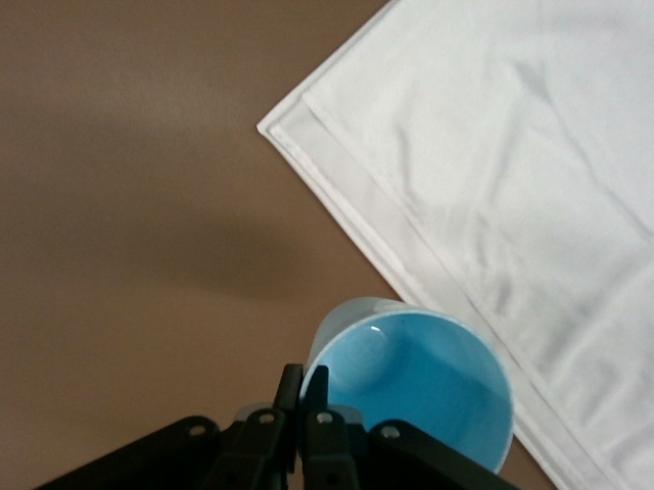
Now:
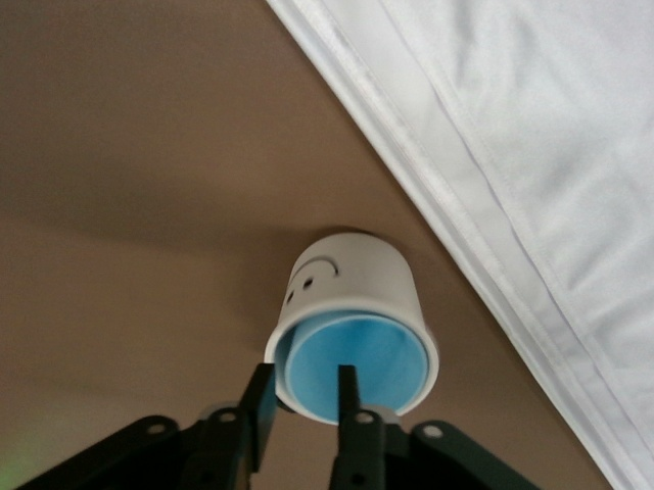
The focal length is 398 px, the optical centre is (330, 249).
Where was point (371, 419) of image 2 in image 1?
on the gripper
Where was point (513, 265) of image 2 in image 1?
[536, 408]
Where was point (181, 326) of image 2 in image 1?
hidden
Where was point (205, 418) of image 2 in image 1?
on the gripper
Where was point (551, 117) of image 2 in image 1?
[545, 310]
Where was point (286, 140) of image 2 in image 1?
hidden
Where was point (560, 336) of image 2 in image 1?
[583, 464]
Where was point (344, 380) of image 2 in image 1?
on the gripper
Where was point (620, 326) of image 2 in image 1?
[630, 455]
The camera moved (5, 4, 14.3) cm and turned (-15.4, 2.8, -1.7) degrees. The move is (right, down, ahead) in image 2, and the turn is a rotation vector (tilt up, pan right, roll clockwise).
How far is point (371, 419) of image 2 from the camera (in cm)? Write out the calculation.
Same point in image 1: it moves with the camera, so can't triangulate
Estimated depth ~ 11.7 cm
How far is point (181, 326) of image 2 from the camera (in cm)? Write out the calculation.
Same point in image 1: hidden, so can't triangulate
Estimated depth ~ 30.8 cm
